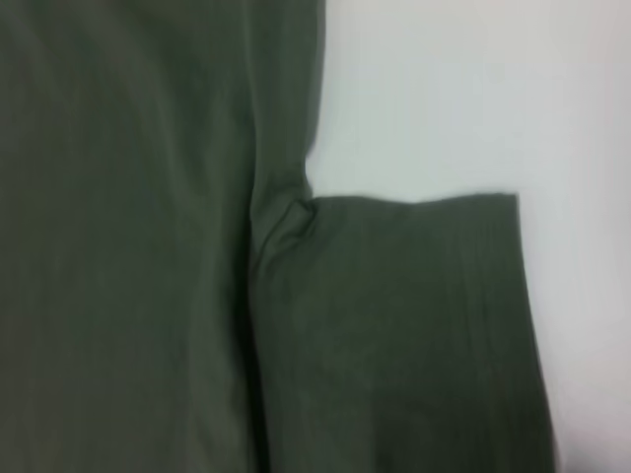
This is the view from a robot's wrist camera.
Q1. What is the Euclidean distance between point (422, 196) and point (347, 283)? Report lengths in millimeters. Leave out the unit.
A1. 43

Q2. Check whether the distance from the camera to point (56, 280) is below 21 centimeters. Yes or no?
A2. no

